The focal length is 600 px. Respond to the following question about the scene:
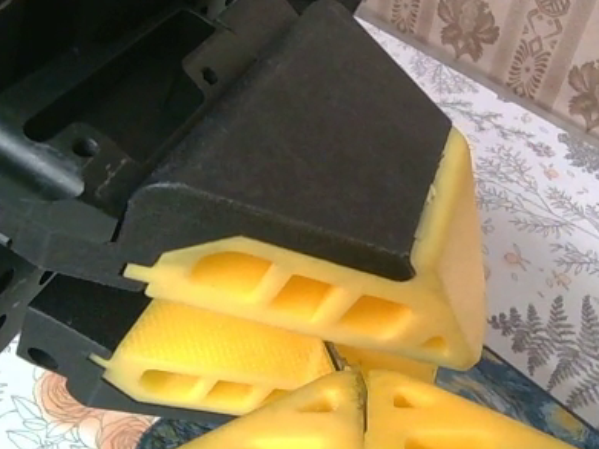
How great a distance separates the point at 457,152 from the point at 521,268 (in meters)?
0.294

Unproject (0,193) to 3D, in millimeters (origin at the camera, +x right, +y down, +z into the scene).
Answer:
(-36, -4, 76)

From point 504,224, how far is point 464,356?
30.9 cm

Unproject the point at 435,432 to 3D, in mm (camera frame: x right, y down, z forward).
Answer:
(16, 25, 73)

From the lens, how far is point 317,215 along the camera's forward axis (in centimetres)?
7.8

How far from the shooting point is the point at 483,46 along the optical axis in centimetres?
52.9

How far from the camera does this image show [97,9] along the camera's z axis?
0.266ft

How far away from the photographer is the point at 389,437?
2.85 inches

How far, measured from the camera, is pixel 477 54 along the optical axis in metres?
0.539

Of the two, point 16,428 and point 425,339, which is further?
point 16,428

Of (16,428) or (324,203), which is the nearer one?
(324,203)

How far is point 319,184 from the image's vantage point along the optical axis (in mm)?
81

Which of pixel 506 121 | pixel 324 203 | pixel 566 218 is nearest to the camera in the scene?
pixel 324 203

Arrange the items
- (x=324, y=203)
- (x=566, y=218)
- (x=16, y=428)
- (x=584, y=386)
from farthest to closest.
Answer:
(x=566, y=218) > (x=584, y=386) > (x=16, y=428) > (x=324, y=203)

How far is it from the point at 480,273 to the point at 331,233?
0.039 metres

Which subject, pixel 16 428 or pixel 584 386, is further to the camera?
pixel 584 386

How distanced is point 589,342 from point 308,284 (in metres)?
0.298

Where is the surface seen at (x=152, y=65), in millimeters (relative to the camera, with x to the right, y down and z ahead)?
(-23, -25, 95)

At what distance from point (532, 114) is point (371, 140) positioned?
1.419 ft

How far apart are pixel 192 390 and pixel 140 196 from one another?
55 millimetres

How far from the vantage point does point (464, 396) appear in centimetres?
22.9

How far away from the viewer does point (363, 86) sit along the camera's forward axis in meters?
0.097

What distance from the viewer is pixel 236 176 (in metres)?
0.075
